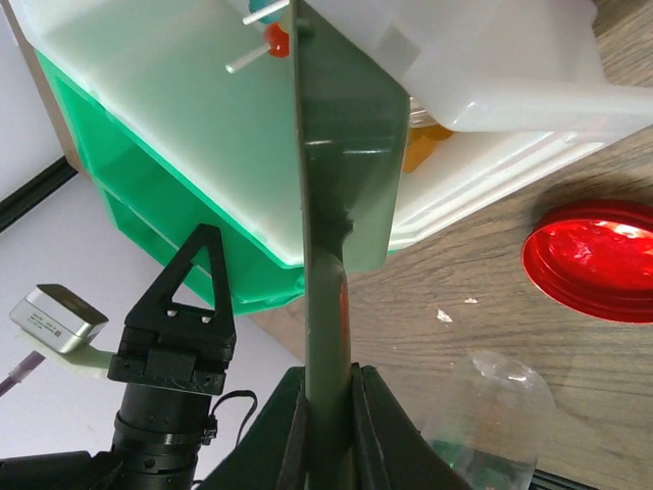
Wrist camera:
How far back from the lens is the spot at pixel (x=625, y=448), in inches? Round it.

approx. 11 in

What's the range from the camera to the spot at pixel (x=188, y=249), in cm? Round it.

approx. 26 cm

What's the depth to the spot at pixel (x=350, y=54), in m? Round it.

approx. 0.08 m

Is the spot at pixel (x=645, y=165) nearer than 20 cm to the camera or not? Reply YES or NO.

YES

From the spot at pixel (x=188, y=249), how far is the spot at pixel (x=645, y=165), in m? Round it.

approx. 0.24 m

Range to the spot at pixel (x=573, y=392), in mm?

approx. 273 mm

